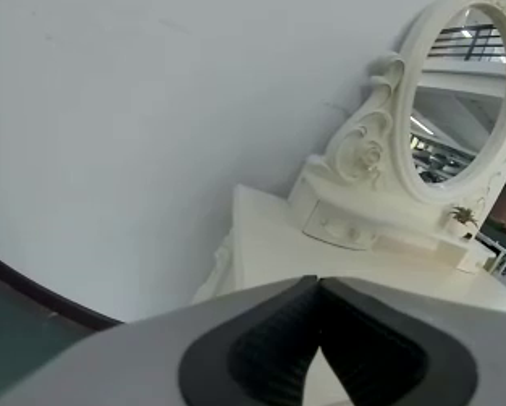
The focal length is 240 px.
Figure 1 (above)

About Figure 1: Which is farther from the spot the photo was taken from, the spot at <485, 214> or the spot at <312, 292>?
the spot at <485, 214>
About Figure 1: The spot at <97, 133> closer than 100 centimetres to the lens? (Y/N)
Y
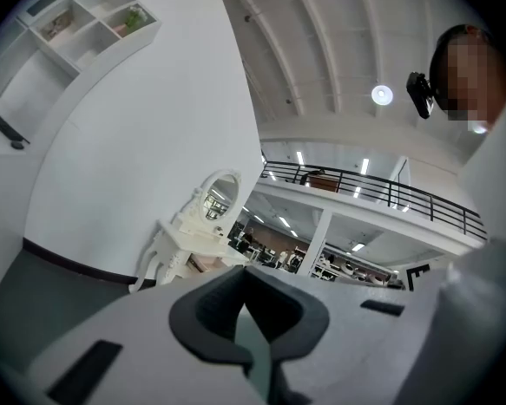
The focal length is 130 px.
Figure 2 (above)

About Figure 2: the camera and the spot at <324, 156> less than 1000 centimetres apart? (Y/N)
Y
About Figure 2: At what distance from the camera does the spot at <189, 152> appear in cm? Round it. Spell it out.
one hundred two centimetres
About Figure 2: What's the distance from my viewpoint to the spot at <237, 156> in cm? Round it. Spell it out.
one hundred fifty-one centimetres
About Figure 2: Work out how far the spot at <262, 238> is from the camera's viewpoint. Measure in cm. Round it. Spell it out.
seven hundred eighteen centimetres
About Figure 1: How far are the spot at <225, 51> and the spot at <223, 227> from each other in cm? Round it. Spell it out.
forty-one centimetres
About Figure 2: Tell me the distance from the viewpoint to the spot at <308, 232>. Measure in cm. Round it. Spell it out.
six hundred three centimetres
